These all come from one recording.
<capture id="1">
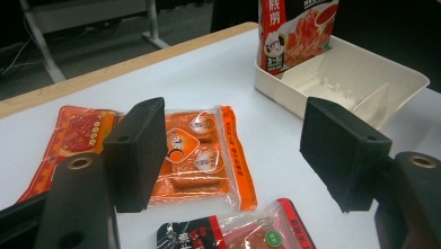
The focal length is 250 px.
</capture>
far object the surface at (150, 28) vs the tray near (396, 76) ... the surface at (150, 28)
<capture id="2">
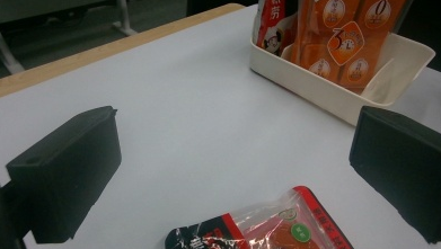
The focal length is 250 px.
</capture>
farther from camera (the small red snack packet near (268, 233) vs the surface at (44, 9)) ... the surface at (44, 9)
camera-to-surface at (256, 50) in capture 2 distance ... 38.3 cm
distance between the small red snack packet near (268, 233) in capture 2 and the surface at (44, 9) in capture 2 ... 178.0 cm
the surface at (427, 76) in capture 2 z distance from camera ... 48.2 cm
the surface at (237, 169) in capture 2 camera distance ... 27.7 cm
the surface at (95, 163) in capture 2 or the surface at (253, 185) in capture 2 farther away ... the surface at (253, 185) in capture 2
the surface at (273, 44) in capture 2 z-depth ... 38.3 cm
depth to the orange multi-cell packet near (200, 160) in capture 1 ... 30.4 cm
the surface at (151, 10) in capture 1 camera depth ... 177.6 cm
